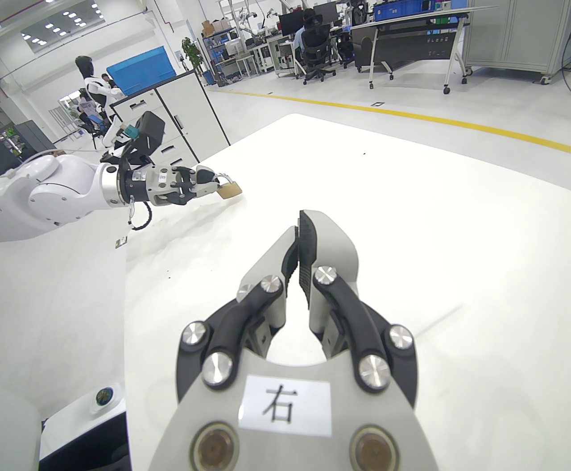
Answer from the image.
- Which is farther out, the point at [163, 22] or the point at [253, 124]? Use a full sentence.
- When the point at [163, 22] and the point at [253, 124] are compared by camera distance, the farther is the point at [163, 22].
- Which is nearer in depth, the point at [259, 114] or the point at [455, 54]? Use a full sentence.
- Of the point at [259, 114] and the point at [455, 54], nearest the camera position is the point at [455, 54].
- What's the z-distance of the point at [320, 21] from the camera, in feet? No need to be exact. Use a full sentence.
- By my estimate, the point at [320, 21] is 11 feet from the camera.
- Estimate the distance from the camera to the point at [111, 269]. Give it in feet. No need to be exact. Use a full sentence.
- The point at [111, 269] lies at roughly 6 feet from the camera.
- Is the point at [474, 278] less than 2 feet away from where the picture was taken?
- yes
